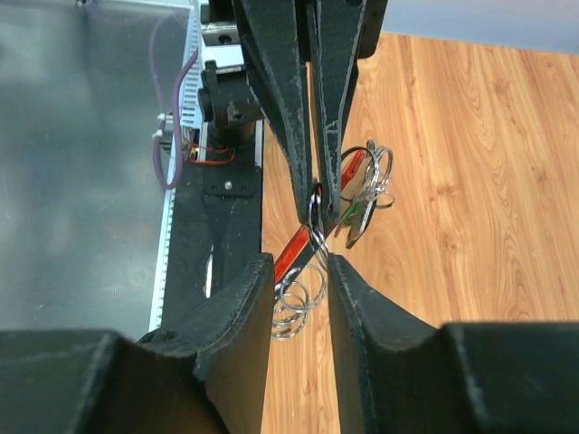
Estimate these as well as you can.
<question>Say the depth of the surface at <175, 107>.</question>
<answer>0.584 m</answer>
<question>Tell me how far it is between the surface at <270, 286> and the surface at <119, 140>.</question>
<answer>0.508 m</answer>
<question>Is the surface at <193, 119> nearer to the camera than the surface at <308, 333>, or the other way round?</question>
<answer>the surface at <308, 333></answer>
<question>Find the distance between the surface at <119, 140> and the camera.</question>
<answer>0.556 m</answer>
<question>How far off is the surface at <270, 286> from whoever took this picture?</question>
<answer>0.124 m</answer>
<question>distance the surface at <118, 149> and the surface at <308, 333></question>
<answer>0.361 m</answer>
